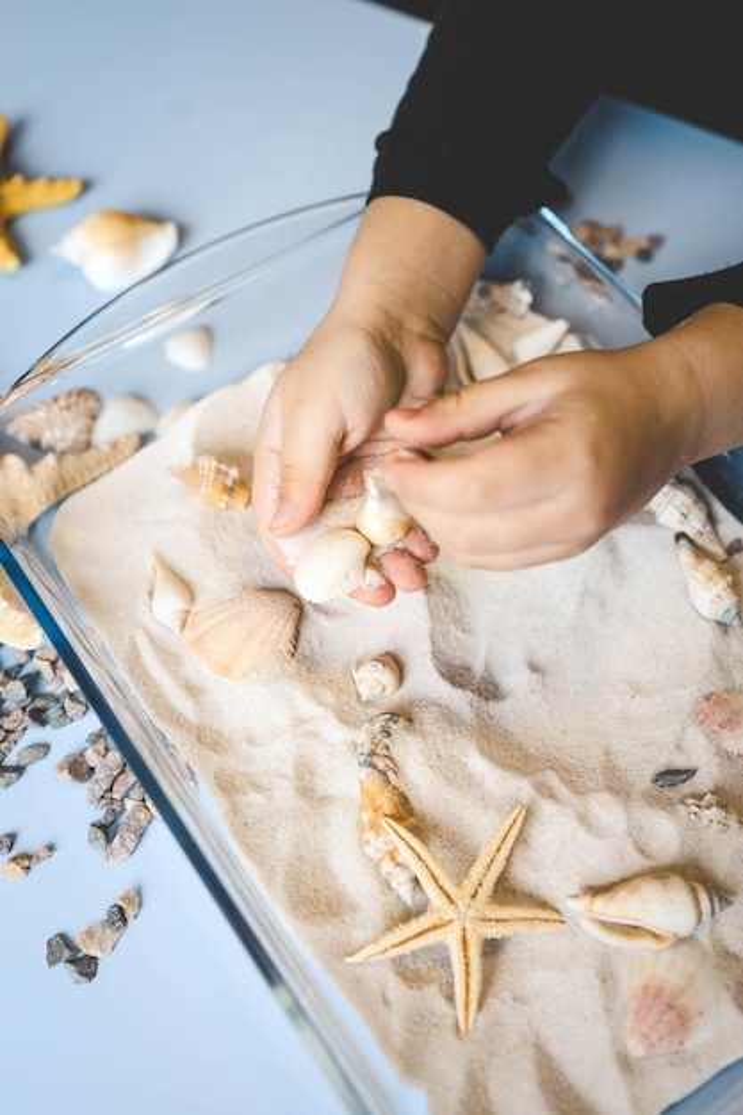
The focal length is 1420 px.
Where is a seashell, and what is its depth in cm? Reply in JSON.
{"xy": [647, 909], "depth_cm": 41.2}
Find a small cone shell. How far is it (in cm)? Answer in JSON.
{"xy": [118, 248], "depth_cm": 56.0}
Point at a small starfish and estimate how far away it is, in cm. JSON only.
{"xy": [460, 912], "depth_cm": 40.8}
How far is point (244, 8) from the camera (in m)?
0.651
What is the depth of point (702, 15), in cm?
54.3
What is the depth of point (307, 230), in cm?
52.9
